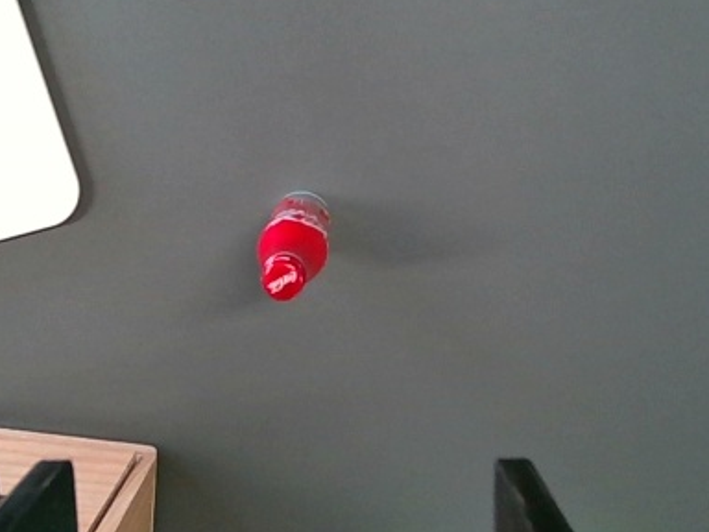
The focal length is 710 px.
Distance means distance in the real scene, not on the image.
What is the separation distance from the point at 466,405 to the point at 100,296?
34.6 centimetres

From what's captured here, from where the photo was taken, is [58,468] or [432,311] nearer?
[58,468]

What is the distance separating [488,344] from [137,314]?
31.6 centimetres

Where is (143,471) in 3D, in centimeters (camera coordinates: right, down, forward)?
(-18.7, 18.1, 62.8)

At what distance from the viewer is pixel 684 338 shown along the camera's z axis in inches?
25.68

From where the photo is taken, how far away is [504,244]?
62.6cm

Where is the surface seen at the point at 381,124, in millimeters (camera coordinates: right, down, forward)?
(22, -120, 598)

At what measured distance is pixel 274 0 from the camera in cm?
56.9

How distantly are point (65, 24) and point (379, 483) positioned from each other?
1.624 ft

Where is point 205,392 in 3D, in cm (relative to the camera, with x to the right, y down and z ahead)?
(-13.7, 11.6, 65.6)

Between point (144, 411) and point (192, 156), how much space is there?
0.24 meters

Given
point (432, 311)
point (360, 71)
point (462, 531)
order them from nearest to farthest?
point (360, 71), point (432, 311), point (462, 531)

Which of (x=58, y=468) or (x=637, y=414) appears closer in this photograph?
(x=58, y=468)

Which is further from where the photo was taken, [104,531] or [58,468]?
[104,531]

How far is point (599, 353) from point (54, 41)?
546mm

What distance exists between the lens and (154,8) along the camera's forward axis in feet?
1.86

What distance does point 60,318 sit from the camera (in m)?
0.63

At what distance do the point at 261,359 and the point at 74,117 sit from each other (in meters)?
0.27

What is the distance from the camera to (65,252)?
619 mm

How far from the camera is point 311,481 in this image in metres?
0.68

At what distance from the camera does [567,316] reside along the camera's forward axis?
2.115 ft

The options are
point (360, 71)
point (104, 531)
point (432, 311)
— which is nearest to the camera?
point (104, 531)

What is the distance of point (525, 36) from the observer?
0.58 meters
